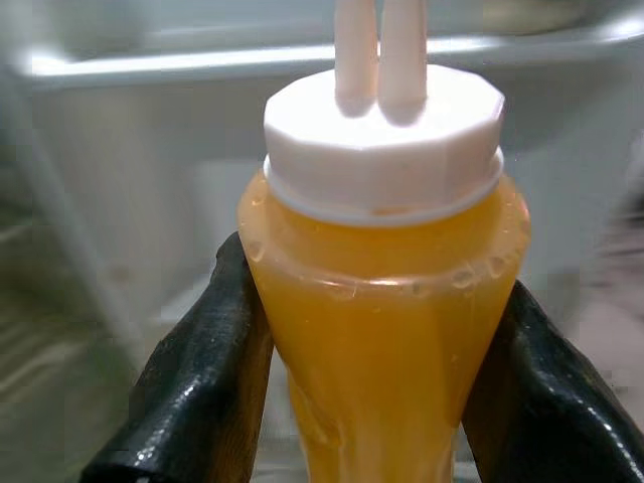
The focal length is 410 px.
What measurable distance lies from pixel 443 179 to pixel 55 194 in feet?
1.088

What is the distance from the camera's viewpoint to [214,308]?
6.3 centimetres

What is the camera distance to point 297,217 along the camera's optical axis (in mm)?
61

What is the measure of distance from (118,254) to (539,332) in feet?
1.178

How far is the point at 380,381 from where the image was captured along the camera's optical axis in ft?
0.206

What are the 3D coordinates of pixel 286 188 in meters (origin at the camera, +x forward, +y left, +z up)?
(0.061, 0.005, 0.007)

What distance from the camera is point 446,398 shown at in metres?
0.067

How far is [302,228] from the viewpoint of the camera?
60mm

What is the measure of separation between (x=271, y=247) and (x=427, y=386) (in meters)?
0.033

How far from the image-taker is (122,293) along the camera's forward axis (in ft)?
1.180

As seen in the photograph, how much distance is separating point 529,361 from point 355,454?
37 millimetres

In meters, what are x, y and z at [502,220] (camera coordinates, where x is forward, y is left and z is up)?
(0.063, -0.029, 0.003)

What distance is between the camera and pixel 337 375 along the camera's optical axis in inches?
2.53

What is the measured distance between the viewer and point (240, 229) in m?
0.066

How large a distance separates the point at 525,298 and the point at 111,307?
36.5 cm

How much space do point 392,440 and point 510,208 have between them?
0.045 m

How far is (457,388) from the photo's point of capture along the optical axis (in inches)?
2.62

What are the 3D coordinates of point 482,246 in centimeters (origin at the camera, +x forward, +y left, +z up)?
(5.9, -2.4, -0.1)
